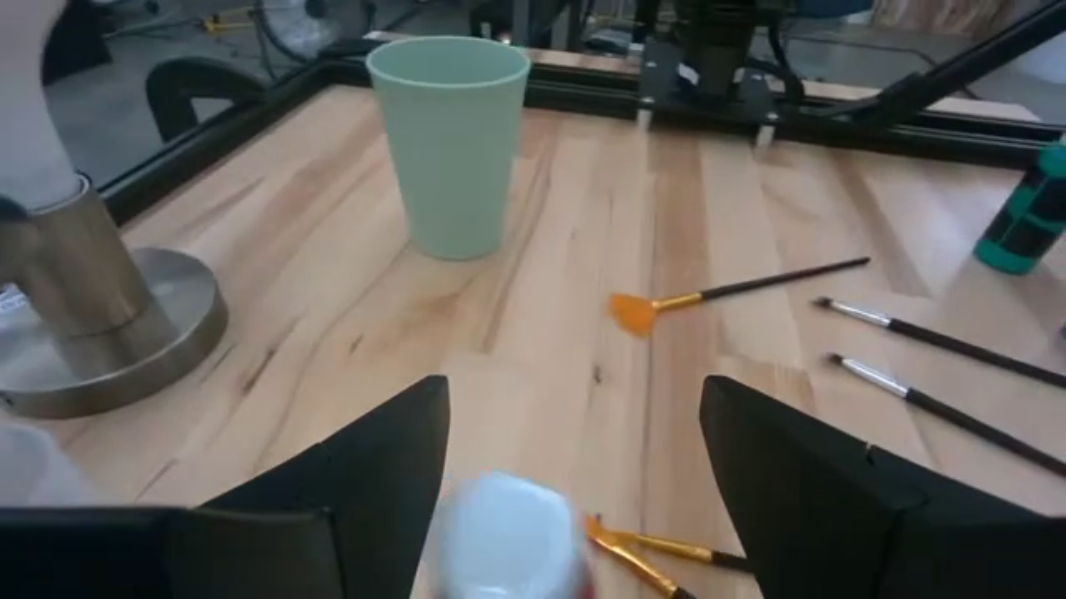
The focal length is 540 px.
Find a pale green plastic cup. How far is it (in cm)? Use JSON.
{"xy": [430, 115], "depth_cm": 25.2}
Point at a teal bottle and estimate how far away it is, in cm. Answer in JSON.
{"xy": [1026, 227], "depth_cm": 32.6}
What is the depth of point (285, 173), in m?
0.391
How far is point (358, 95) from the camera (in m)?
0.509
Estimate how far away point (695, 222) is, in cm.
36.8
